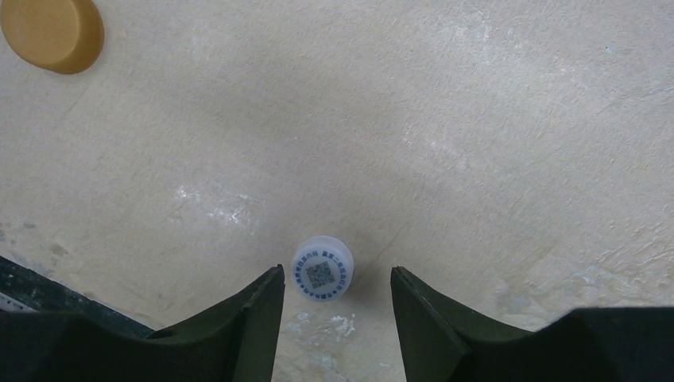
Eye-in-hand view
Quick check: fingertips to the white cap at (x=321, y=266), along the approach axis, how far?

roughly 1.4 cm

